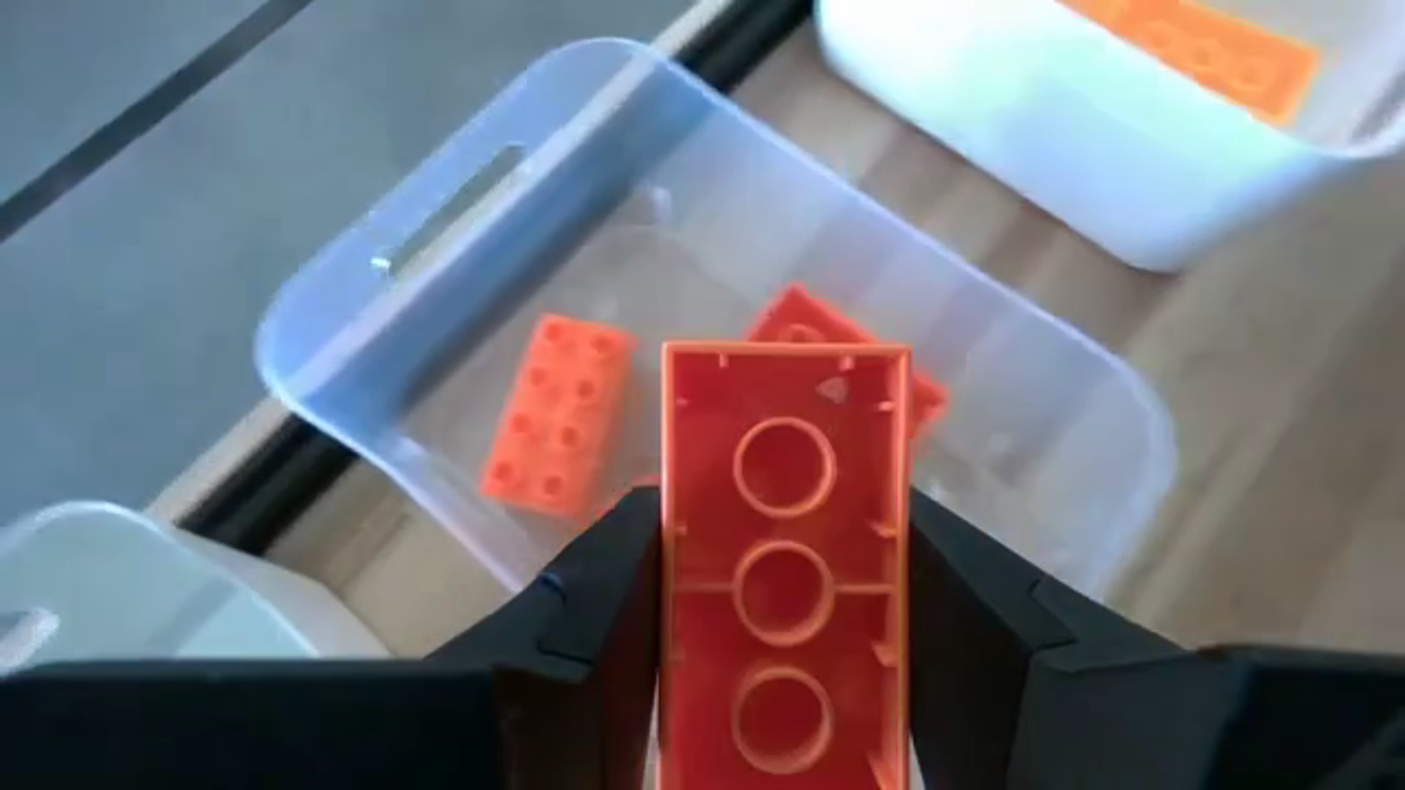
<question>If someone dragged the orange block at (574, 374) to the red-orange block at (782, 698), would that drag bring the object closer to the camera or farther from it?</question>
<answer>closer</answer>
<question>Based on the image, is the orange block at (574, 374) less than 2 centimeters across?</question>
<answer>no</answer>
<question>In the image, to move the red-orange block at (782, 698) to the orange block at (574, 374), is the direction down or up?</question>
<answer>up</answer>
